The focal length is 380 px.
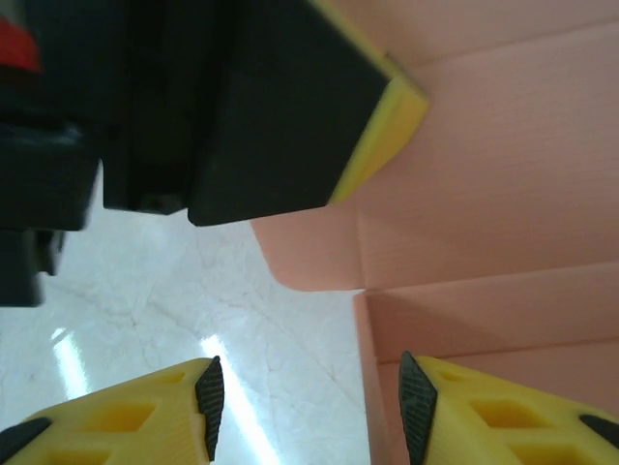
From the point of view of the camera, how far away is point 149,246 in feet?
0.927

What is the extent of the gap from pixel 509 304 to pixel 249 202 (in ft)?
0.431

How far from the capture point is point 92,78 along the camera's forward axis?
4.5 centimetres

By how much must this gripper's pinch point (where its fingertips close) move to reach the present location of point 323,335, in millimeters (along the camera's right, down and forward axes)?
(9, 25, 131)

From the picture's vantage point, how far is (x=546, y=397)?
67 mm

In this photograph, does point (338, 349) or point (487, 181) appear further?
point (338, 349)

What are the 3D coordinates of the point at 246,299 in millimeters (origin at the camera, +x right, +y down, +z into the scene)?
(-38, 43, 246)

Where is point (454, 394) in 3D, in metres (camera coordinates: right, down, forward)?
(0.027, 0.029, 0.068)

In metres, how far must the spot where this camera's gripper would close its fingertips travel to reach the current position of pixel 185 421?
0.034

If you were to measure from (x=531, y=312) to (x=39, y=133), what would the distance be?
0.187 meters

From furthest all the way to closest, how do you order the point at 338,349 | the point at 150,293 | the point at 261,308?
1. the point at 150,293
2. the point at 261,308
3. the point at 338,349

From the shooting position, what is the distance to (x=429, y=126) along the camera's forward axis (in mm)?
111

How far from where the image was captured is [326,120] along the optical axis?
8.0 cm

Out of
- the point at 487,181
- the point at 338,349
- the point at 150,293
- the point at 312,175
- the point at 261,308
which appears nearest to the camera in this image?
the point at 312,175

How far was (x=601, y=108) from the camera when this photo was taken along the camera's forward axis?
0.111 meters

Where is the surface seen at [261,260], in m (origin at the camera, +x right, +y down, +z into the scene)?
(-0.028, 0.017, 0.249)

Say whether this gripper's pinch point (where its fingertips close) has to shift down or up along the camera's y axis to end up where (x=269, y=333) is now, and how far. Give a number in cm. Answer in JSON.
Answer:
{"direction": "down", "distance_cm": 2.6}

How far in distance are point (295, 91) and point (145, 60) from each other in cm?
2.8

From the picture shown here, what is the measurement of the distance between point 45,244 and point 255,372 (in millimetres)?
186

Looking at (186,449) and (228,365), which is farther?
(228,365)

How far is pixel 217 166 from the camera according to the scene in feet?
0.272

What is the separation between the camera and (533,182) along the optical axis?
124mm

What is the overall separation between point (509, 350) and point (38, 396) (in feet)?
1.060

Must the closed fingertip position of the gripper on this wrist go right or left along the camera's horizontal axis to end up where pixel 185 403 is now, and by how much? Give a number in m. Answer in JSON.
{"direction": "left", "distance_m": 0.023}

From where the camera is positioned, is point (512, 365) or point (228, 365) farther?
point (228, 365)

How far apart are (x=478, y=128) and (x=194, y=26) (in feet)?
0.278

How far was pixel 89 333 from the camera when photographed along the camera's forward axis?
28.2 cm
